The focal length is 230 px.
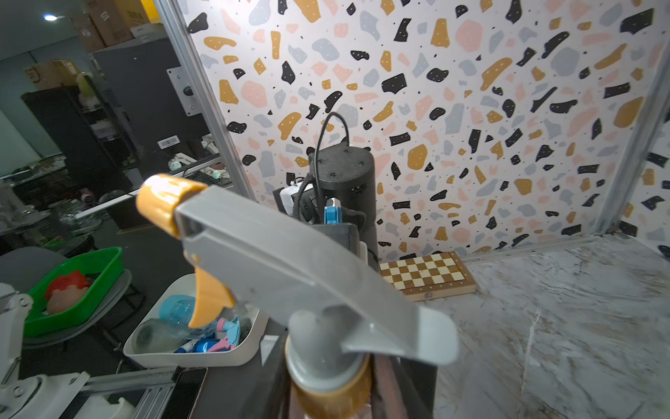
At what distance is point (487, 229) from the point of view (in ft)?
2.40

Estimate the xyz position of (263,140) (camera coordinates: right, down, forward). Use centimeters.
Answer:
(-17.4, -16.3, 61.0)

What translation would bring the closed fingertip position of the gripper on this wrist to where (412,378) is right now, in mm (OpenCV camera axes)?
(50, 47, 48)

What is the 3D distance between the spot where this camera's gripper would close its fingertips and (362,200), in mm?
117

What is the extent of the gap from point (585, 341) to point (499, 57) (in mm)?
584

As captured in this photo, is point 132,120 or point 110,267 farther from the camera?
point 110,267

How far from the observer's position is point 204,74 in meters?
0.53

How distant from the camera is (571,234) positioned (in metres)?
0.73

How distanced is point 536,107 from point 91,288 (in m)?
1.54

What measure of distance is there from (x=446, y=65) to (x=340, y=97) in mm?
251

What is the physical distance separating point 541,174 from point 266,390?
33.48 inches

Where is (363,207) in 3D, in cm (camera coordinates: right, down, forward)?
(2.8, 0.0, 19.8)

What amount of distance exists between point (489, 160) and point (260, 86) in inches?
24.31

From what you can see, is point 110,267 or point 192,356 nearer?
point 192,356

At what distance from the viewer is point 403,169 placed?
650mm

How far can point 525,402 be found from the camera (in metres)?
0.41

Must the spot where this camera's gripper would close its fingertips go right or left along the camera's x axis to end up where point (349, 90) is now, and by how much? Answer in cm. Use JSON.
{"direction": "right", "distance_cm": 4.5}

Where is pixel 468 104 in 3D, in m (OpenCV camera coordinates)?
(0.339, -0.237, 0.574)

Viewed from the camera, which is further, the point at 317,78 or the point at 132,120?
the point at 132,120

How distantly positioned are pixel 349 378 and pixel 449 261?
694 mm

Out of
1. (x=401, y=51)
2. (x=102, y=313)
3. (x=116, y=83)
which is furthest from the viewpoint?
(x=102, y=313)

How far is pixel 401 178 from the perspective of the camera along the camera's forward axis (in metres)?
0.66

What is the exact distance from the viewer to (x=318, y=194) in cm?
19.4

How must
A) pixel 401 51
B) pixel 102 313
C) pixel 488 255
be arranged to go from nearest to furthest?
pixel 401 51 → pixel 488 255 → pixel 102 313

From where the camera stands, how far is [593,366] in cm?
43.3

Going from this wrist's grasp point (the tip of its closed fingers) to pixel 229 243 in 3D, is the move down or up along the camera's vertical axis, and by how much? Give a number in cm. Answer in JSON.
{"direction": "up", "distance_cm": 4.3}

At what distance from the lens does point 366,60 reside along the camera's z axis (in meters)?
0.54
